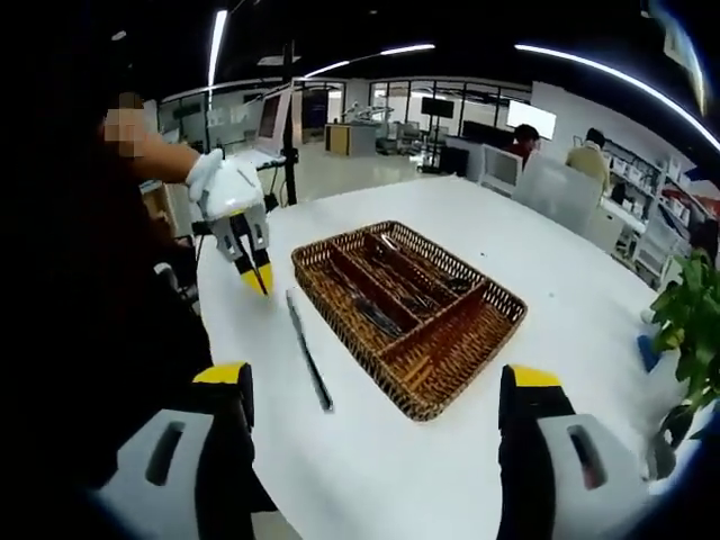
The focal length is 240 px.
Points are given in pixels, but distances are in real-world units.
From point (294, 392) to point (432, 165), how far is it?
4.940 meters

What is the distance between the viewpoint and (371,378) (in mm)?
281

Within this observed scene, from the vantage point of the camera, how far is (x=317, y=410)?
23.9 cm

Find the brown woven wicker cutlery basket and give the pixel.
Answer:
[411,309]

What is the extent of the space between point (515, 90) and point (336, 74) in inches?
188.42

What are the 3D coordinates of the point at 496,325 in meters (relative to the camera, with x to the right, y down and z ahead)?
(0.205, 0.106, 0.350)

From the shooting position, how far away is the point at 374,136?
5.002m

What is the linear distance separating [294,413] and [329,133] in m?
5.984

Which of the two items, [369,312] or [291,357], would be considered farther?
[369,312]

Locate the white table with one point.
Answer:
(383,473)

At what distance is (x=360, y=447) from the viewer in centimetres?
20.5

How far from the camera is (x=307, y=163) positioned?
450.4 centimetres

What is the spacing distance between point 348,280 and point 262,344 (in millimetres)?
190

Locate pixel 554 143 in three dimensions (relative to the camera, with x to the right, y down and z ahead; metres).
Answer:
(3.757, -2.481, 3.423)

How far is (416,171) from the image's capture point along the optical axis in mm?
4329

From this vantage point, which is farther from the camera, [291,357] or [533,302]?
[533,302]

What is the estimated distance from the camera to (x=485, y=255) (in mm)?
532

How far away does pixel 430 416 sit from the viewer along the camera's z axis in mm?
225

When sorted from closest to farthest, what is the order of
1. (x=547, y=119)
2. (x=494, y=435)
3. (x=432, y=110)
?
1. (x=494, y=435)
2. (x=547, y=119)
3. (x=432, y=110)

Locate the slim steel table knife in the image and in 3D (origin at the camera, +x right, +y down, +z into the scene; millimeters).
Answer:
[312, 367], at (-82, 140, 288)
